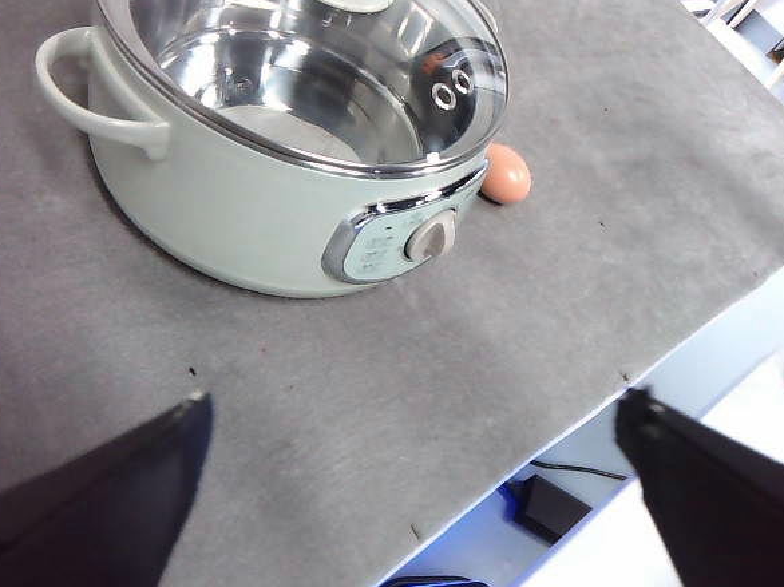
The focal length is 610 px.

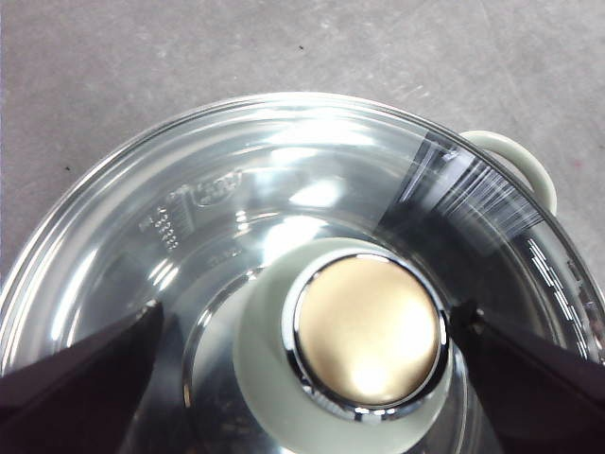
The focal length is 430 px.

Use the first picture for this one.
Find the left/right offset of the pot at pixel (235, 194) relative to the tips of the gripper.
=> Estimate: 9.0 cm to the left.
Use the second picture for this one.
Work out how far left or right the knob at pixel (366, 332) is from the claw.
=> For the knob at pixel (366, 332): 1.5 cm to the right.
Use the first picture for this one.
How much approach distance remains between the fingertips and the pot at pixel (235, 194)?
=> 18.5 cm.
